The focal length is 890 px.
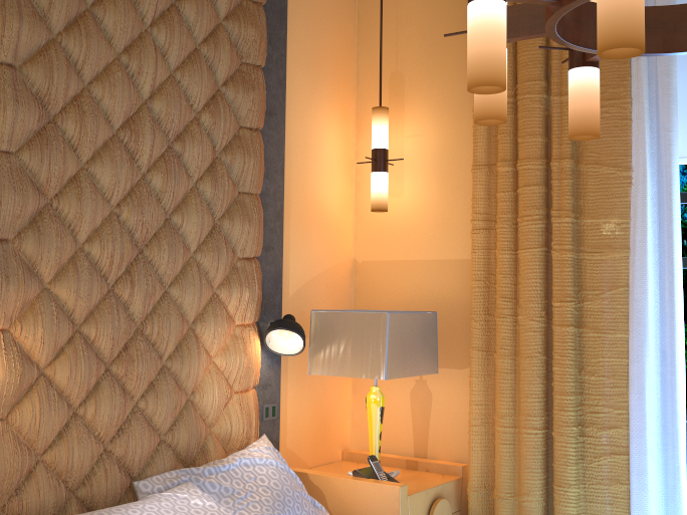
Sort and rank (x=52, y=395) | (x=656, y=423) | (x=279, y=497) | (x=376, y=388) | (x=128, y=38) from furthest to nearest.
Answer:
(x=376, y=388)
(x=656, y=423)
(x=279, y=497)
(x=128, y=38)
(x=52, y=395)

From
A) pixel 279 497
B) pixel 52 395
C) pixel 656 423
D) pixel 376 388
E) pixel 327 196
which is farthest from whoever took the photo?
pixel 327 196

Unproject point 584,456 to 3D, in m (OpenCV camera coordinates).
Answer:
(1.05, 0.87, 3.96)

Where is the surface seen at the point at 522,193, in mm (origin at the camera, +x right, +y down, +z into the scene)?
(818, -294, 4089)

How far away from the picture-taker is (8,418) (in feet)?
9.57

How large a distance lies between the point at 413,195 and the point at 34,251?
220 cm

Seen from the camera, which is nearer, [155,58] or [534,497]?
[155,58]

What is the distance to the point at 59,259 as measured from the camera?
3.07 m

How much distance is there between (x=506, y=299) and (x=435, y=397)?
718 mm

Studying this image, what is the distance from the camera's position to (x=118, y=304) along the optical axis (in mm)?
3298

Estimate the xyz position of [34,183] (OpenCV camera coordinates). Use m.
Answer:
(-1.06, -0.25, 3.02)

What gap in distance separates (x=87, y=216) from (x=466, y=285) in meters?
2.02

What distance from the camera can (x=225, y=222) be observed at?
3.83m

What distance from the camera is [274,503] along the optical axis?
353 cm

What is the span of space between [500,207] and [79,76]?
78.1 inches

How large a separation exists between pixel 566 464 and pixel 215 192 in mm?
1921

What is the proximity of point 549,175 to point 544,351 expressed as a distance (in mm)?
805

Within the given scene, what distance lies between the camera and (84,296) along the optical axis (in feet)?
10.3

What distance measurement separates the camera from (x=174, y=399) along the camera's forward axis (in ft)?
11.6

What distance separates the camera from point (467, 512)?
14.3 ft

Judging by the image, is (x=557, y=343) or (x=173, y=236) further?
(x=557, y=343)

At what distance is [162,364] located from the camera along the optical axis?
11.5ft

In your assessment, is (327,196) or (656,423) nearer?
(656,423)
